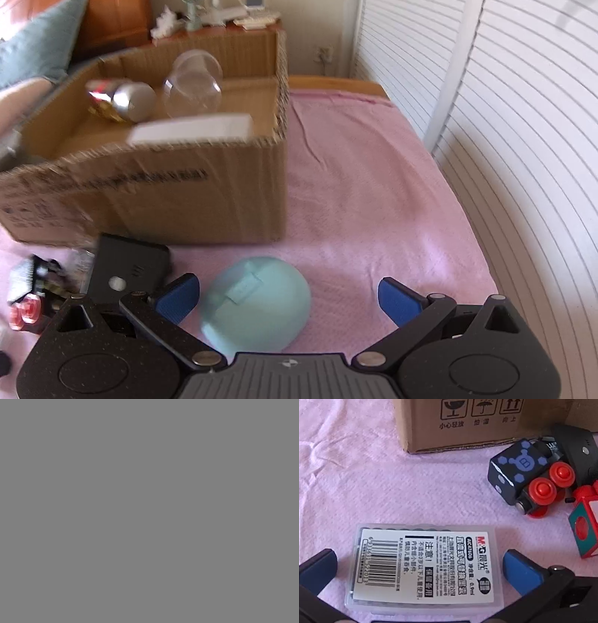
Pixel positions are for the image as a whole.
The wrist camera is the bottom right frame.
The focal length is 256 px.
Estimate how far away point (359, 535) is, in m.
0.158
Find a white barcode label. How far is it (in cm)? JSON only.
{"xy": [423, 566], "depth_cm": 14.6}
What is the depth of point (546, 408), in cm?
18.7
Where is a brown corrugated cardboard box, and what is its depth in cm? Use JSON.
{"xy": [491, 405], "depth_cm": 17.6}
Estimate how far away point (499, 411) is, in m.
0.181
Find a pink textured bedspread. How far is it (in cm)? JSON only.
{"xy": [313, 454], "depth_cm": 20.5}
